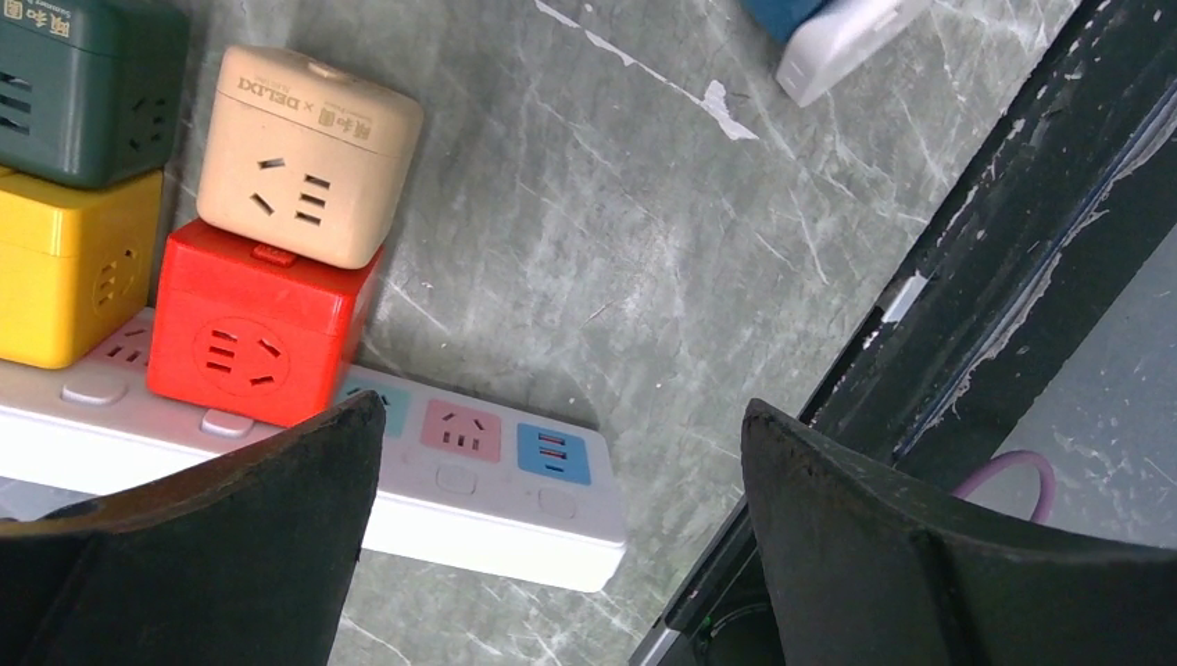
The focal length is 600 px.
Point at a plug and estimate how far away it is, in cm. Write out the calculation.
Pixel: (312, 132)
Endpoints: (274, 246), (330, 68)
Size in the image = √((330 - 274)² + (246 - 68)²) = 187 px
Physical size ≈ 6.0 cm
Distance = focal length × physical size / size in the image = 600 × 6.0 / 187 = 19.3 cm
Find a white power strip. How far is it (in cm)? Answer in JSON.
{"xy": [496, 505], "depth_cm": 22.9}
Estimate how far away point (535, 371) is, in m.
0.29
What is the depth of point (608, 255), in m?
0.28
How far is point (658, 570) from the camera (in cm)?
35.0
